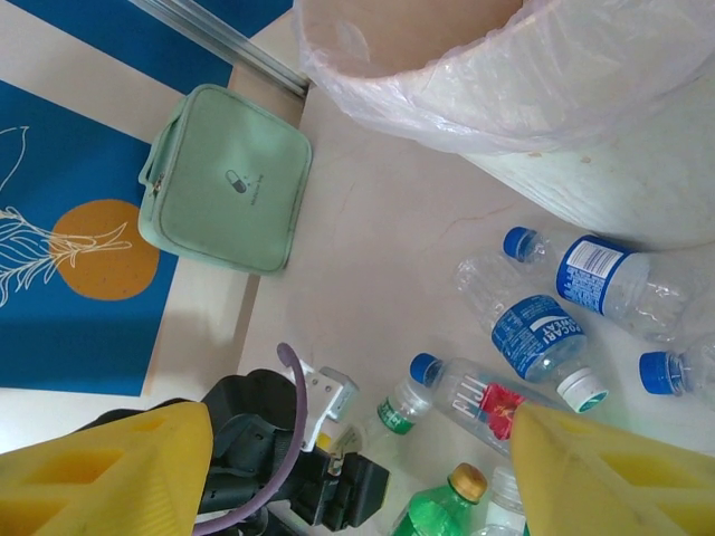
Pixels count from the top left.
Say whether the arm needs to shift left or right to align with the green bottle seen at (438, 510).
Right
Which way to the bin seen at (579, 101) from the tool tip, left or right?
Right
Give the horizontal offset in the image from the fingertips to the round white cap seen at (582, 390). In inches, please.
Right by 6.6 in
Approach-axis distance from fingertips to the bin seen at (579, 101), please. In inches, please.
Around 3.4 in
fingertips to the round white cap seen at (582, 390), forward component along the approach axis only (inches)?
Around 7.2 in
